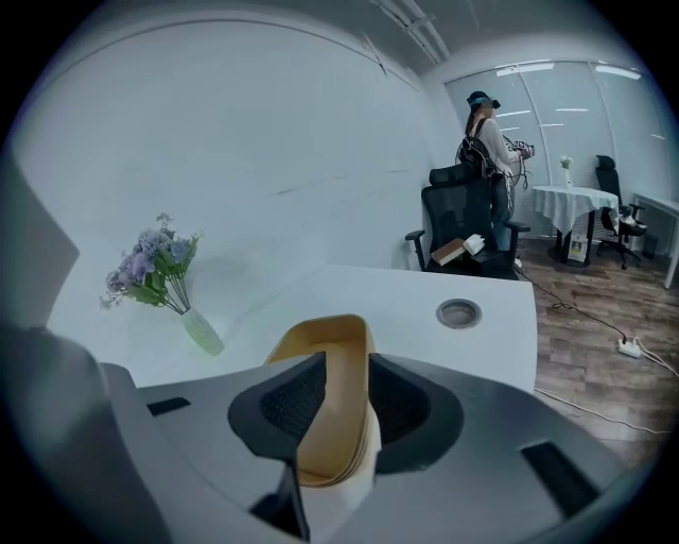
Along the viewing direction, how far away is pixel (225, 247)?
1: 0.418 m
2: 0.861 m
=> 1
How far off is pixel (480, 209) from whoever took this picture?
1: 0.481 m
2: 0.922 m
=> 2
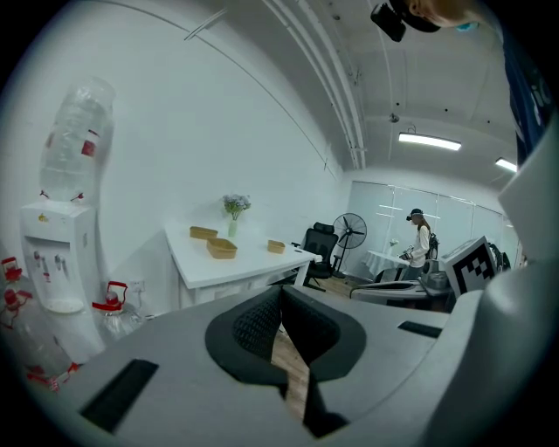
Along the viewing direction, how far away is pixel (332, 148)?
1: 2.545 m
2: 1.349 m
=> 1
How far off is pixel (337, 203) from whoever took this picture?
1: 13.235 m
2: 6.731 m
3: 3.423 m
=> 3
